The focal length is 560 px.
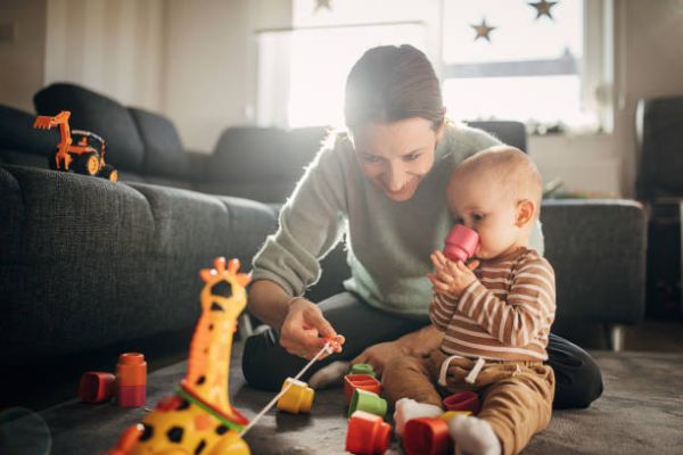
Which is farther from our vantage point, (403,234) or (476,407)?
(403,234)

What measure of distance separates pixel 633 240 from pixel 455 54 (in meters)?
1.93

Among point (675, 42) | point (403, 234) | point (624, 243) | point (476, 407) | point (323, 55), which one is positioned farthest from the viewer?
point (323, 55)

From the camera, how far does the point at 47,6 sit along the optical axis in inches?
103

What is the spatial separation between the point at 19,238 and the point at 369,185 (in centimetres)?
61

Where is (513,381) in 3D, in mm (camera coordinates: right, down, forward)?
(233, 208, 763)

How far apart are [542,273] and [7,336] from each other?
2.73ft

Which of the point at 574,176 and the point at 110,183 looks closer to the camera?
the point at 110,183

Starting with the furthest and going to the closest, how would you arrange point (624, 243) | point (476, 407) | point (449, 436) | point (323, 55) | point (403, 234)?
point (323, 55) → point (624, 243) → point (403, 234) → point (476, 407) → point (449, 436)

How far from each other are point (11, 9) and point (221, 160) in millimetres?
1181

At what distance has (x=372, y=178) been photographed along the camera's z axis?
0.96 m

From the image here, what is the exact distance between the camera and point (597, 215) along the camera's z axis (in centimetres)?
161

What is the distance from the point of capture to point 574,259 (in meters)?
1.64

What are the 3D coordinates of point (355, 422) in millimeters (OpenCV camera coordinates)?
(18, 242, 699)

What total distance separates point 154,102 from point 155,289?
2.53m

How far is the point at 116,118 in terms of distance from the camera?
2203 millimetres

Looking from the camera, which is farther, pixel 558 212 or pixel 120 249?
pixel 558 212

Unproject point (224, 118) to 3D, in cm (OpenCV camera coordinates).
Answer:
(-71, -66, 343)

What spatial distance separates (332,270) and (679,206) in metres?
1.74

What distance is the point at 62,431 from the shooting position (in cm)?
81

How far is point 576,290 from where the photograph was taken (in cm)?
164

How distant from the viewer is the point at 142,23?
337cm

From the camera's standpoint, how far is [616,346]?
5.51 feet
